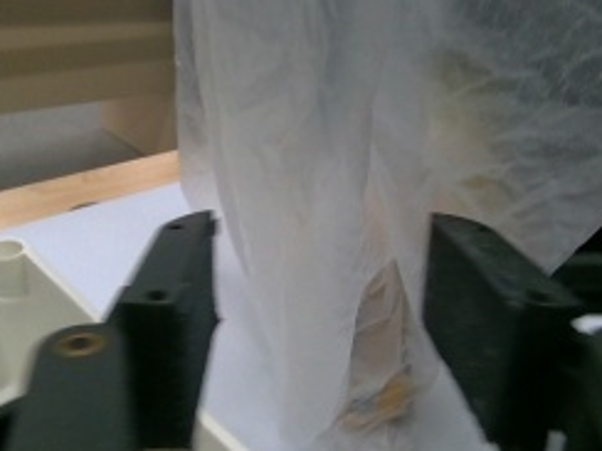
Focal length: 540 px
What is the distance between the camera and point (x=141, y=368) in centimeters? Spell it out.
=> eight centimetres
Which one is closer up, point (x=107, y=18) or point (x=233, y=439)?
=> point (x=233, y=439)
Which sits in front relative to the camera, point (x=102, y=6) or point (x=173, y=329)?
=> point (x=173, y=329)
